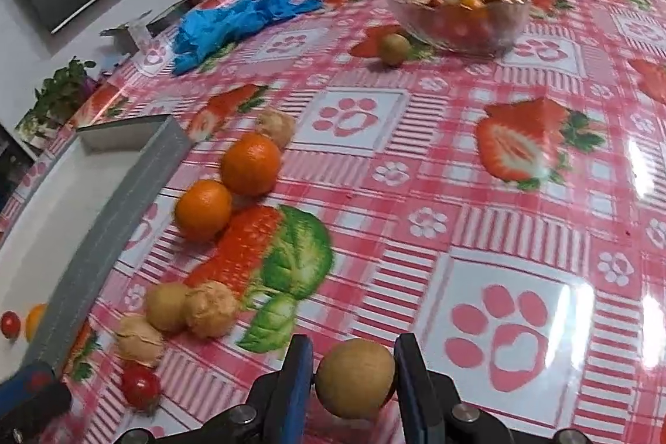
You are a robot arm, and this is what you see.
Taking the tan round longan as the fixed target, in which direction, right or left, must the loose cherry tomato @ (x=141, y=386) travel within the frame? right
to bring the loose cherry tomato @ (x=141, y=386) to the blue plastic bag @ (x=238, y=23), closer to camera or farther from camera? farther
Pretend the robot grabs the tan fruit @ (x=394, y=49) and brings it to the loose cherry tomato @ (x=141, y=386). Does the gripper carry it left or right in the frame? left
